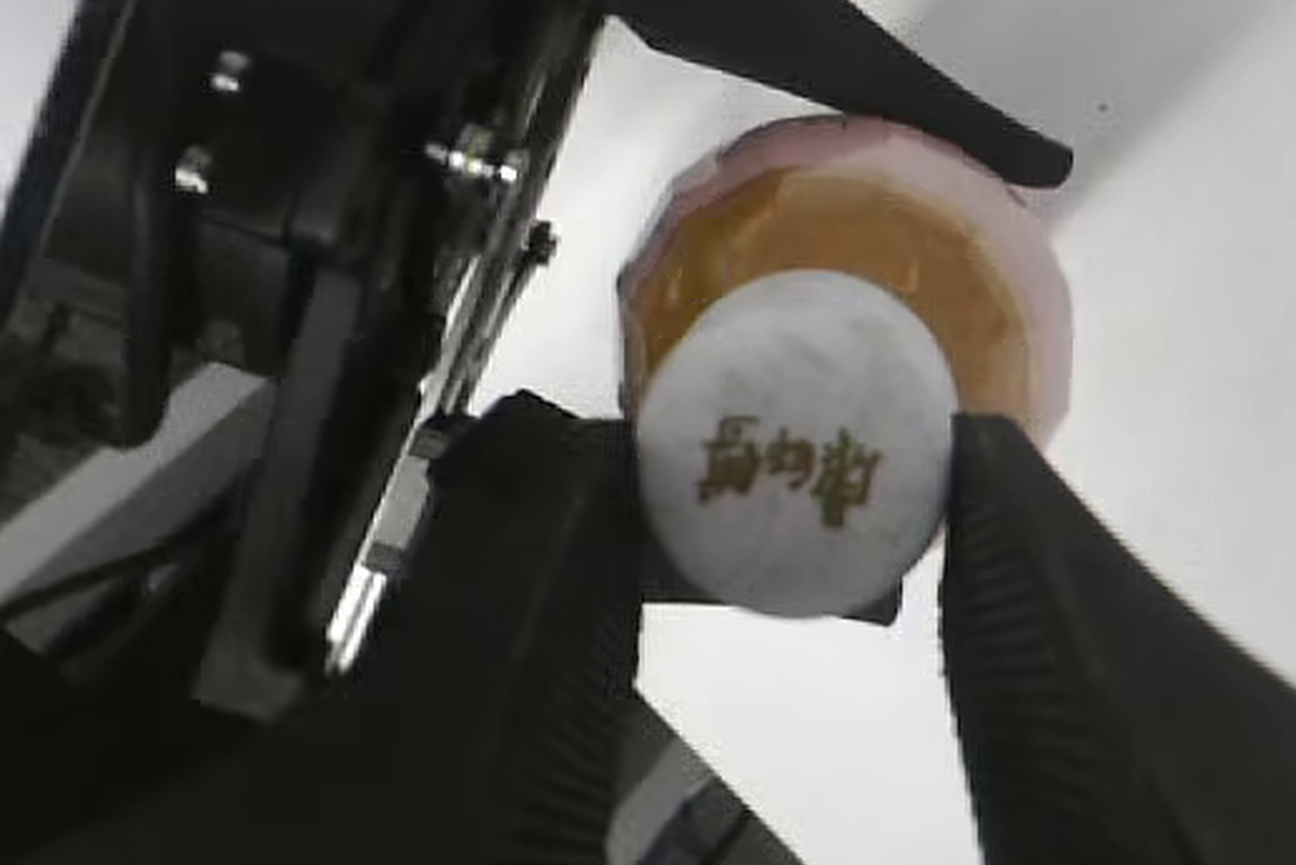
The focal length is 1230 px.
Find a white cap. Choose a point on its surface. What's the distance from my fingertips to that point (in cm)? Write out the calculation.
Where the fingertips would meet: at (795, 511), depth ≈ 12.1 cm
White cap: at (793, 424), depth ≈ 10.9 cm
Forward = object depth - fingertip depth = 10.9 - 12.1 = -1.2 cm
Right of the fingertips ≈ 0.0 cm
Down from the fingertips ≈ -1.0 cm
Distance = √(forward² + right² + down²) = √((-1.2)² + 0.0² + (-1.0)²) = 1.6 cm
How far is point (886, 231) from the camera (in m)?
0.152
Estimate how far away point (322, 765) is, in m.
0.067
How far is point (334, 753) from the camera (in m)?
0.068
